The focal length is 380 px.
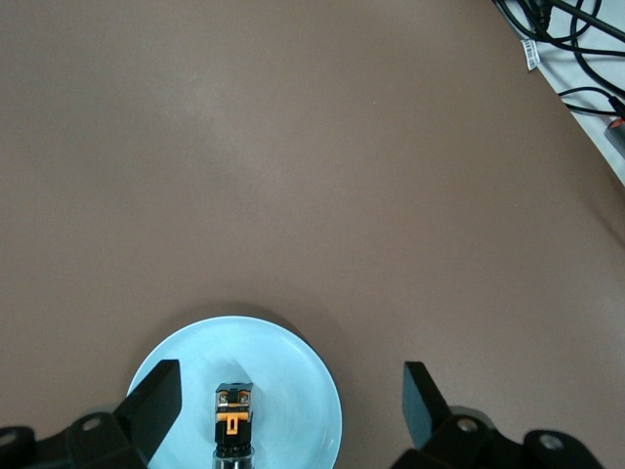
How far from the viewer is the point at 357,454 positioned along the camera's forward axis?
343 mm

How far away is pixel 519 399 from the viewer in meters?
0.351

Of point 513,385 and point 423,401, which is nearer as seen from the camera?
point 423,401

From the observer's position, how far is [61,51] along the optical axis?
335mm

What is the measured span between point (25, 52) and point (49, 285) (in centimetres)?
20.8

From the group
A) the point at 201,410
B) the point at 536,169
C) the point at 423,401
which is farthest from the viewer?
the point at 536,169

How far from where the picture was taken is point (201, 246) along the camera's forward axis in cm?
33.9

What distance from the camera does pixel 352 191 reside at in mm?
347

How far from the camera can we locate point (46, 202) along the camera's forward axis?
332mm

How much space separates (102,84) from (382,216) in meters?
0.279

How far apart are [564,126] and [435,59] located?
140mm

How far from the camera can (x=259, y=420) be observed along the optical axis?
0.334 meters

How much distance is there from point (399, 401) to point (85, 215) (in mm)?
329

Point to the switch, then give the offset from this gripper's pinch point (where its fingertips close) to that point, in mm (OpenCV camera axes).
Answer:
[235, 424], offset (-53, 86, 135)

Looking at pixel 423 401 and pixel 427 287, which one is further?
pixel 427 287

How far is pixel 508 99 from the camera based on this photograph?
356 mm

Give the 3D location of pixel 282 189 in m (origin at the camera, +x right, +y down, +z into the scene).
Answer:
(-0.030, -0.045, 0.343)

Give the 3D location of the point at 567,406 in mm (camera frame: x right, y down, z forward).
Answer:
(238, 158, 353)
